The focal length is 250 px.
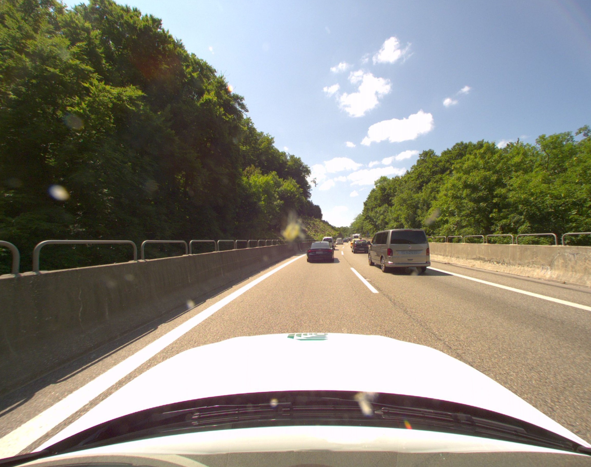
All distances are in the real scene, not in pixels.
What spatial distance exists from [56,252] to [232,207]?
26.6 meters

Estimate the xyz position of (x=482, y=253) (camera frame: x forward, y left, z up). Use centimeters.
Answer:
(1171, -903, -95)

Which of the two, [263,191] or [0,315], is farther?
[263,191]

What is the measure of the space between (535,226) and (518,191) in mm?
2630

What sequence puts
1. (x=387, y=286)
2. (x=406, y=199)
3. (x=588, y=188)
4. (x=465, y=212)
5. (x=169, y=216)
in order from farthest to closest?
1. (x=406, y=199)
2. (x=169, y=216)
3. (x=465, y=212)
4. (x=588, y=188)
5. (x=387, y=286)

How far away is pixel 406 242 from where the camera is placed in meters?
9.64

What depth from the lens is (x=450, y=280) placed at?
27.5 feet

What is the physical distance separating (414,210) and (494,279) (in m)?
34.6

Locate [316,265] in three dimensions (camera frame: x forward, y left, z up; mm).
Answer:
(14792, -1243, -1871)

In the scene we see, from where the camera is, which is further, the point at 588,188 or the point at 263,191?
the point at 263,191

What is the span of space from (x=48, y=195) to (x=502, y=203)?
114 feet

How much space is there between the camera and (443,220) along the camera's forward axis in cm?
2998

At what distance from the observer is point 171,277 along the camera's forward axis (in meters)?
5.88

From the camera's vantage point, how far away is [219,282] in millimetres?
8106

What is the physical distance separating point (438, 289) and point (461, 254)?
8.33 m

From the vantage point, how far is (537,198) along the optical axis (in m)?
14.5

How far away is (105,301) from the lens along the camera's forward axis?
13.3ft

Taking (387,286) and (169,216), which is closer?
(387,286)

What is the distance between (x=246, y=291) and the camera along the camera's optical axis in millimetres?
7304

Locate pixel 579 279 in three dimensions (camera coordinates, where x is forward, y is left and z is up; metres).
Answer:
(7.06, -8.42, -1.34)

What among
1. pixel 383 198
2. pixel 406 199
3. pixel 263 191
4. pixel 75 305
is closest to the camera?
pixel 75 305

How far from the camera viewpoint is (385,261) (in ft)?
34.0

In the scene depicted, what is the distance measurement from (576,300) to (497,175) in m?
16.4
